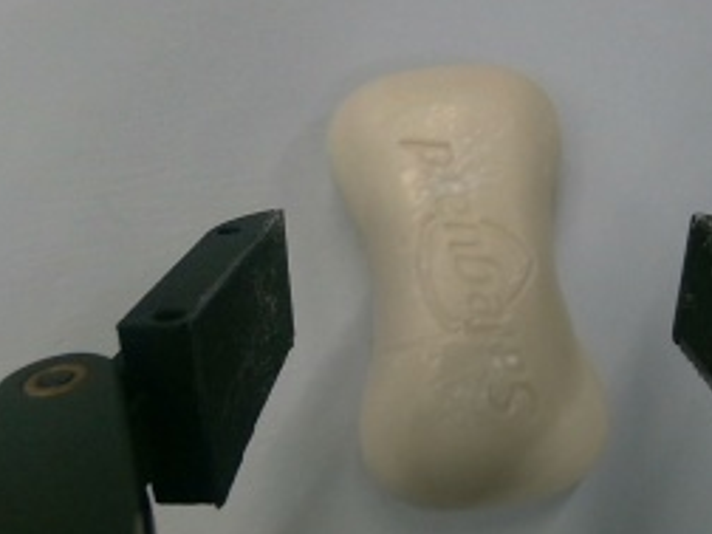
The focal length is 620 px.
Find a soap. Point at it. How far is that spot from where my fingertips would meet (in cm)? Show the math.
Where the fingertips would meet: pixel (473, 242), depth ~ 10.8 cm
Soap: pixel (484, 413), depth ~ 11.5 cm
Ahead = object depth - fingertip depth = 11.5 - 10.8 = 0.7 cm
Right of the fingertips ~ 0.2 cm
Down from the fingertips ~ 3.2 cm
Straight-line distance = sqrt(ahead**2 + right**2 + down**2) = sqrt(0.7**2 + 0.2**2 + 3.2**2) = 3.3 cm
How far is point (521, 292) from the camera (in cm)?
11.8
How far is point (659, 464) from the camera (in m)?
0.147
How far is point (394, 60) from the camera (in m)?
0.157
